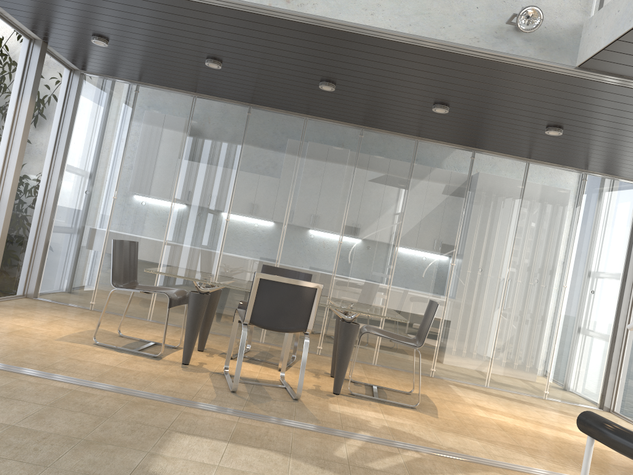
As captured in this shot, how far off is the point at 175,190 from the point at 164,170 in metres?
0.27

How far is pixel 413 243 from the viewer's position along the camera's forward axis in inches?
252

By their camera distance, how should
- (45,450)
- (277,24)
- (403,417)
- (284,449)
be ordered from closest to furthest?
(45,450), (284,449), (277,24), (403,417)

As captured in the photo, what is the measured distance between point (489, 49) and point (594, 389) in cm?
456

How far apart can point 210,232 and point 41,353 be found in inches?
100

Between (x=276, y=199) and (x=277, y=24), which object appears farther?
(x=276, y=199)

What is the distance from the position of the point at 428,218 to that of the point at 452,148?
859 mm

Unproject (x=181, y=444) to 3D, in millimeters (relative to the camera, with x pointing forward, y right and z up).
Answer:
(2939, -724, -1108)

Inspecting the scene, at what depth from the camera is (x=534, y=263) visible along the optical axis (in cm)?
639

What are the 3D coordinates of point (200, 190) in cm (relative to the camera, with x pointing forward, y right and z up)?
(638, -135, 54)

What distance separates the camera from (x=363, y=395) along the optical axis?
4755 millimetres

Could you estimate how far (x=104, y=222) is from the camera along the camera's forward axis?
6331mm

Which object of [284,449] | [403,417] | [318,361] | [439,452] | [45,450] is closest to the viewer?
[45,450]

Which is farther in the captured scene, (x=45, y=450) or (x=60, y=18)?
(x=60, y=18)

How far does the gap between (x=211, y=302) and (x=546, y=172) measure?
4116 millimetres

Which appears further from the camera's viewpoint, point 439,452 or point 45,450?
point 439,452

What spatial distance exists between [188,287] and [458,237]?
3.19 meters

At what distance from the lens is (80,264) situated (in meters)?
6.33

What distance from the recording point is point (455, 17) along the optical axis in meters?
3.66

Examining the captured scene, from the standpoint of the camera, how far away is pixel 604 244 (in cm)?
640

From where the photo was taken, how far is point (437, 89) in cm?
463

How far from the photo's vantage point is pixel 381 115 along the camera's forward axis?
18.9 ft

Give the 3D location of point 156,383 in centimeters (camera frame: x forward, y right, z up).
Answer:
(396, -116, -105)
